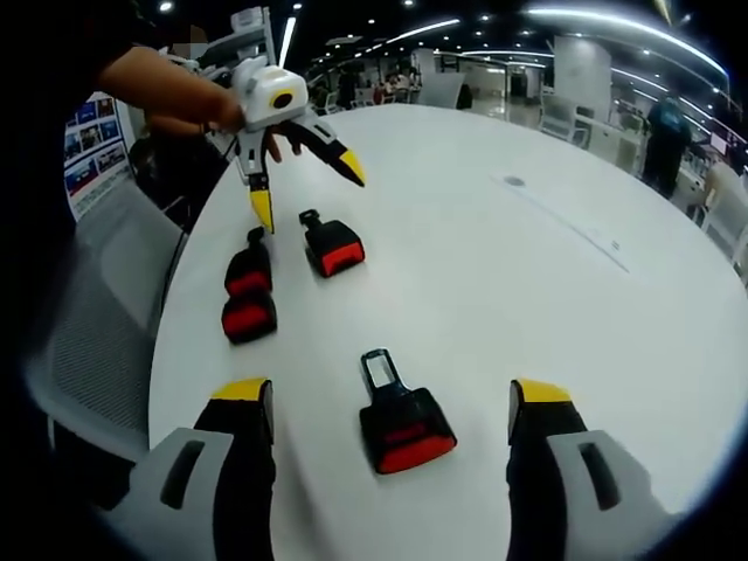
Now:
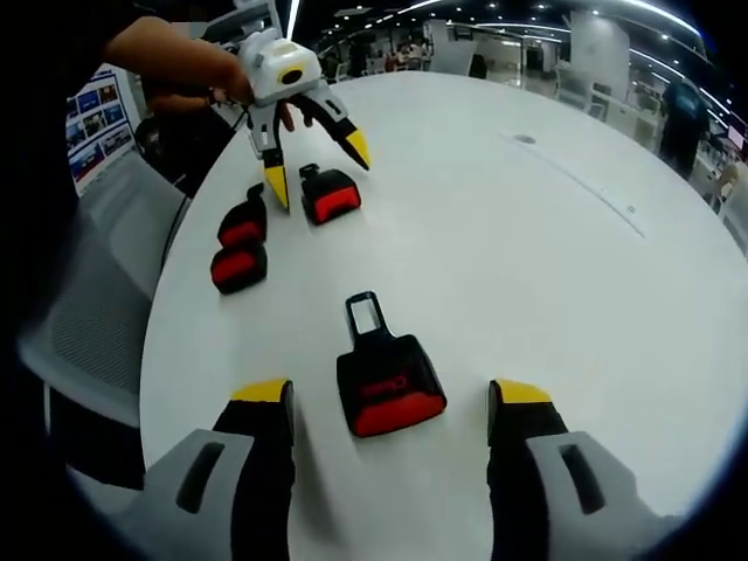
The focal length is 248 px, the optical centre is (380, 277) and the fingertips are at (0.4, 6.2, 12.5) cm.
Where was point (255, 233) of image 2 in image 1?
[262, 283]
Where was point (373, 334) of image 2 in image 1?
[389, 388]
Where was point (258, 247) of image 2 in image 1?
[266, 297]
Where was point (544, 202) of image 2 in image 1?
[534, 250]
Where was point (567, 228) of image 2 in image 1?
[556, 275]
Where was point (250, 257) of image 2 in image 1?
[261, 310]
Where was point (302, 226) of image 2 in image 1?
[307, 277]
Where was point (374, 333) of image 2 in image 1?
[389, 387]
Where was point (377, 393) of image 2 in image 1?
[398, 439]
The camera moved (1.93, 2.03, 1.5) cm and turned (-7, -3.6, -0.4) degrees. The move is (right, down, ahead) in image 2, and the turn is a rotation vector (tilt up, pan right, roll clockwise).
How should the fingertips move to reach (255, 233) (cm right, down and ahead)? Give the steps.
Same point in image 1: (262, 283)
Lens distortion: too large to triangulate
Depth ≈ 21.9 cm
Right of the camera ≈ -12.3 cm
Down from the camera ≈ -4.4 cm
From the fingertips = (right, down, depth) - fingertips = (-12.3, -4.4, 21.9) - (0.4, 6.2, 12.5) = (-12.7, -10.6, 9.4) cm
Between the fingers? no
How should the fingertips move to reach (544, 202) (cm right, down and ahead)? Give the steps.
Same point in image 1: (534, 250)
Lens distortion: too large to triangulate
Depth ≈ 22.0 cm
Right of the camera ≈ 17.9 cm
Down from the camera ≈ -8.2 cm
From the fingertips = (right, down, depth) - fingertips = (17.9, -8.2, 22.0) - (0.4, 6.2, 12.5) = (17.5, -14.4, 9.5) cm
Between the fingers? no
